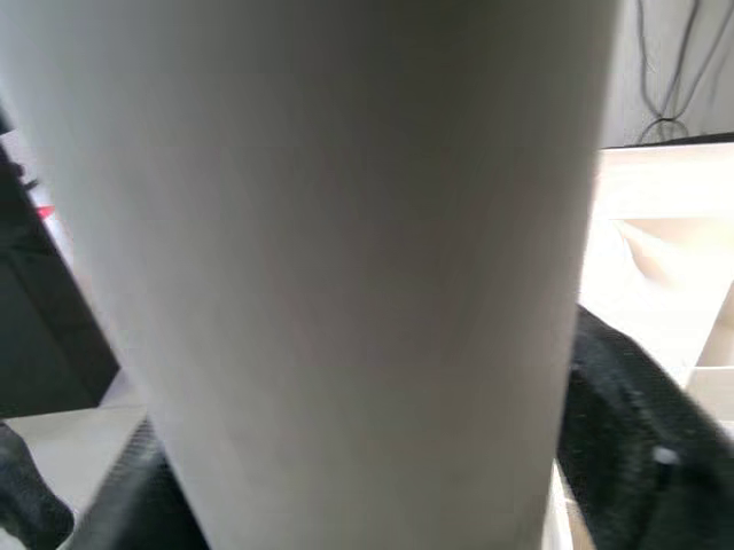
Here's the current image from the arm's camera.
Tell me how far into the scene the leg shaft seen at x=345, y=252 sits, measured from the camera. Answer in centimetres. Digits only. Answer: 4.4
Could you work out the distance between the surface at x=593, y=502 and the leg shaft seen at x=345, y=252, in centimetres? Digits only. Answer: 5.4
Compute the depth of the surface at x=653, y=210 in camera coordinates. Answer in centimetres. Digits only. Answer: 39.4
